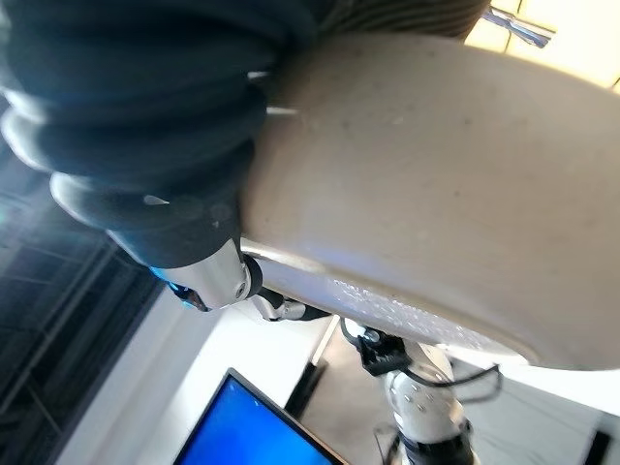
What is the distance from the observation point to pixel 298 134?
0.09 metres

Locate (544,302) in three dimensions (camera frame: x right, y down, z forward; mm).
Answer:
(70, 15, 86)

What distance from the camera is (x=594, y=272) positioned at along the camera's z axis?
82 millimetres

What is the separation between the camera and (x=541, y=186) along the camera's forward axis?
8.0 cm

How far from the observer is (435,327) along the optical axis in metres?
0.18

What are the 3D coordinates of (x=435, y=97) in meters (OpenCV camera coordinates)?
(0.037, -0.039, 0.081)

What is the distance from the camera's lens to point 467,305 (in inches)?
3.54

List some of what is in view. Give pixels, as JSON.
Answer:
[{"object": "plate", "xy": [435, 164]}]

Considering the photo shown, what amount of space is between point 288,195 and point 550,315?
0.08m

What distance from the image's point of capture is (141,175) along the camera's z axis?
6.3 centimetres

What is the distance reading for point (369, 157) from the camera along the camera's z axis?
84 millimetres

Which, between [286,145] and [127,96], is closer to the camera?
[127,96]

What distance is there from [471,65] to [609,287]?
7.0 centimetres

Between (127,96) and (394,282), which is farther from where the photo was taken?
(394,282)

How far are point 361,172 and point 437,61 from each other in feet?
0.11

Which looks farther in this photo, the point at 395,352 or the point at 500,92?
the point at 395,352

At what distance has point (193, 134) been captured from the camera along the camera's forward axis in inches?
2.42

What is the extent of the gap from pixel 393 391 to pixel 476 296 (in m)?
0.33
